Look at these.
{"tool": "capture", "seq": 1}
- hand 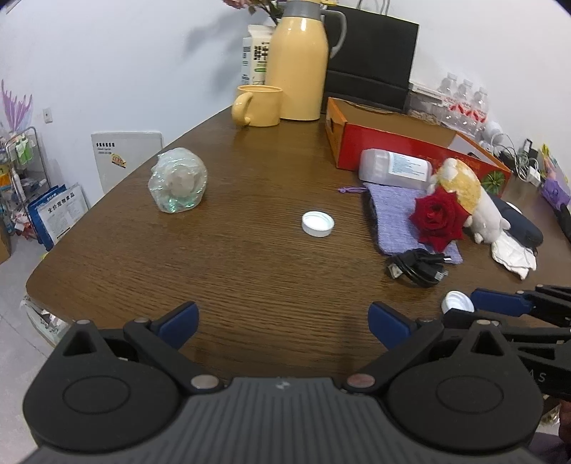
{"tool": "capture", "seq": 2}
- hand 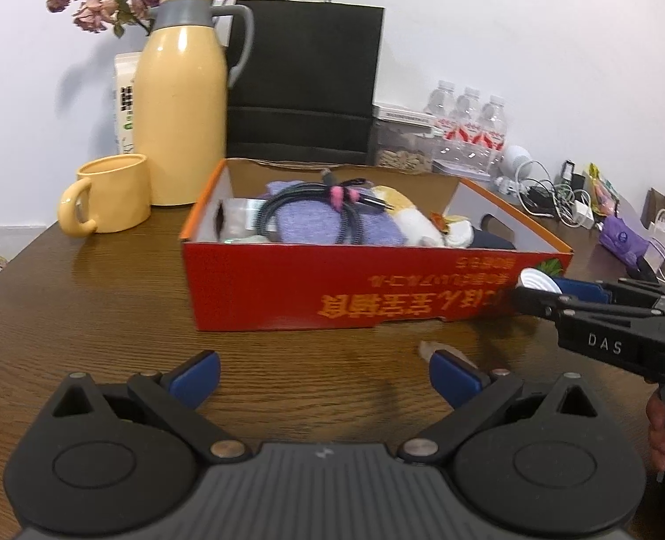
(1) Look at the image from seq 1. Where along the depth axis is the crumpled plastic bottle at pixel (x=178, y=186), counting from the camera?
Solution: 235 mm.
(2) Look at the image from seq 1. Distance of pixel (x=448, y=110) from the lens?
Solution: 628 mm.
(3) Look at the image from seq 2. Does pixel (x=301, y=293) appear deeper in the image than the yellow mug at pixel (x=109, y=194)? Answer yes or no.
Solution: No.
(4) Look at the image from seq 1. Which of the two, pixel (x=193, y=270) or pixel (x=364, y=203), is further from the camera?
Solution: Pixel (x=364, y=203).
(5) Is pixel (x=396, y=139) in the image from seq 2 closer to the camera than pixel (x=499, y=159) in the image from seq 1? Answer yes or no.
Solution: Yes.
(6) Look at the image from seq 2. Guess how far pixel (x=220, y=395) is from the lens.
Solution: 172 mm.
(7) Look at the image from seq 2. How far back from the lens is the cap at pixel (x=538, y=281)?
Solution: 210 mm.
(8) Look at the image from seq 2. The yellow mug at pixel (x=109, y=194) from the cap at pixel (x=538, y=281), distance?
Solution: 423 mm.
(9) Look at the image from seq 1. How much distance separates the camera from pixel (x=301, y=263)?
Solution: 216 mm.
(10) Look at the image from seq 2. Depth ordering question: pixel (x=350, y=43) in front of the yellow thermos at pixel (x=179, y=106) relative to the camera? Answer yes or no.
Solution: No.
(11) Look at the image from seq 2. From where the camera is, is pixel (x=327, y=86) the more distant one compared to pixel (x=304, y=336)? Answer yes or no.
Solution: Yes.
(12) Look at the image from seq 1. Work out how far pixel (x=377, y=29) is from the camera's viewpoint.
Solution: 501 mm.
